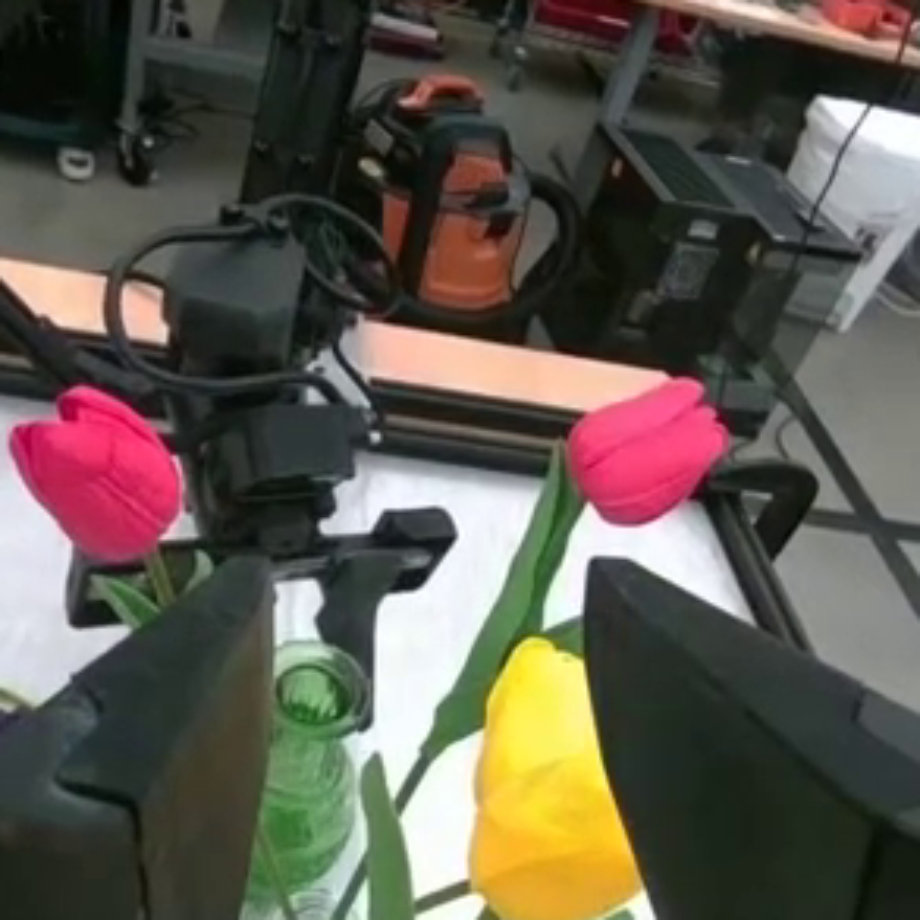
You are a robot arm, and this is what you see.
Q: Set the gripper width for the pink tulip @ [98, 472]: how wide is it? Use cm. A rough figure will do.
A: 4
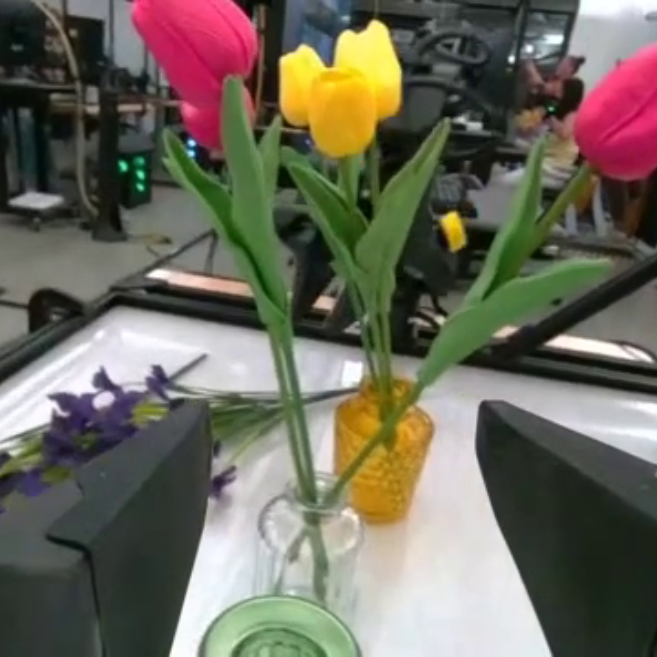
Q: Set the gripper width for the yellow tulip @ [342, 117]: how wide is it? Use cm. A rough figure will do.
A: 3
